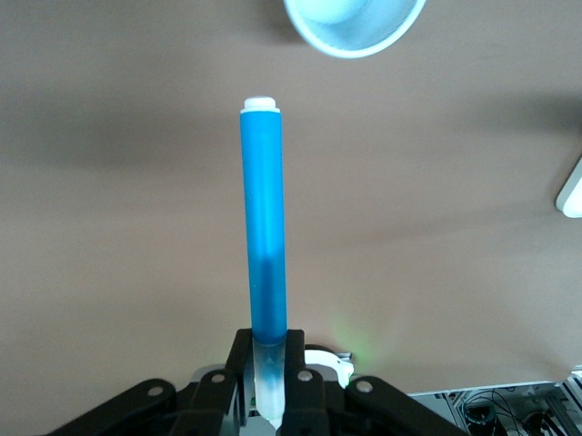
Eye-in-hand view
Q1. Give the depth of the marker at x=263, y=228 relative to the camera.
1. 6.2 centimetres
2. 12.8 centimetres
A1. 2

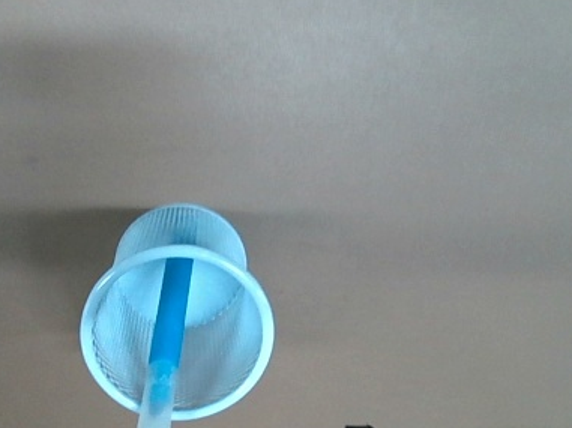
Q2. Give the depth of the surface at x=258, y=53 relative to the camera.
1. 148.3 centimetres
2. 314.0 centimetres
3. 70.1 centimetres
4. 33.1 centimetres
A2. 4

